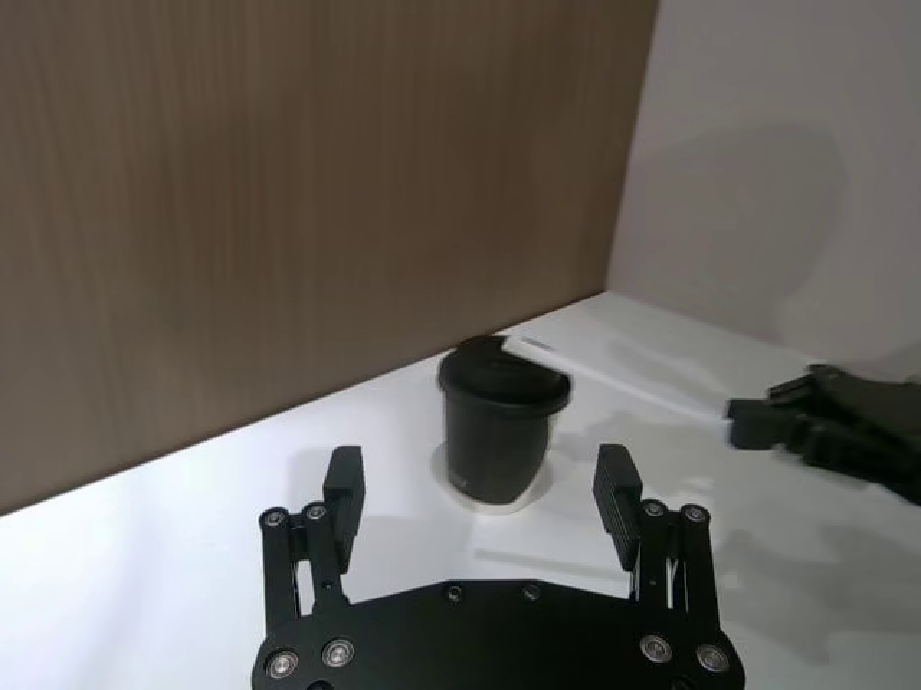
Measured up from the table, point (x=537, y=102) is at 25.5 centimetres.
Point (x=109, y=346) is 7.3 centimetres above the table.
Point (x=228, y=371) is 3.3 centimetres above the table.
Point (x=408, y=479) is 0.0 centimetres above the table.
